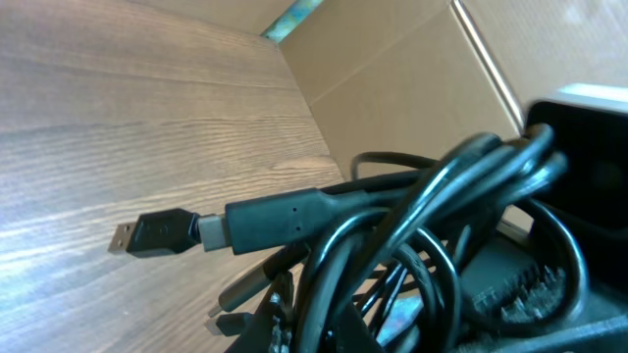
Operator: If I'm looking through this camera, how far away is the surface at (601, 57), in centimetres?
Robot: Estimated at 56.6 cm.
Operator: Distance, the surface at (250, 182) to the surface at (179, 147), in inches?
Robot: 5.9 in or so.
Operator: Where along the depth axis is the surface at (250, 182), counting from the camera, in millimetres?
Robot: Roughly 633 mm.
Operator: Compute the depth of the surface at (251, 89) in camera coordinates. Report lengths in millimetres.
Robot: I'd estimate 760 mm.
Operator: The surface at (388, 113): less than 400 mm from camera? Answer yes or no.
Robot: no
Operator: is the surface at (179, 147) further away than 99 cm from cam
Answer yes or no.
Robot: no
